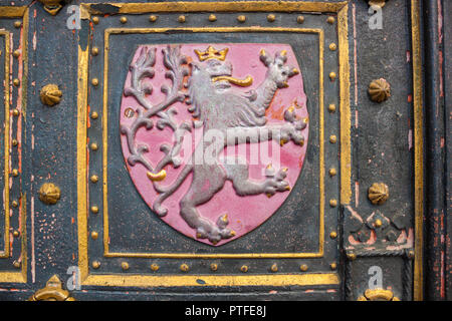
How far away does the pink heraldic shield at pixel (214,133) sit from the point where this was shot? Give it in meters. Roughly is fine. Approx. 0.60 m
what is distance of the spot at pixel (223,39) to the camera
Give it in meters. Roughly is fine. Approx. 0.61 m
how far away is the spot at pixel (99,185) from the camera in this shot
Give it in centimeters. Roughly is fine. Approx. 61 cm
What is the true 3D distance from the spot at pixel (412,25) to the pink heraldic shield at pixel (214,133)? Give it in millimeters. Approx. 336 mm
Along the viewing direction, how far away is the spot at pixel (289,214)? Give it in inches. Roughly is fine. Approx. 24 in
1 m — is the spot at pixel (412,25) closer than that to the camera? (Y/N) Y
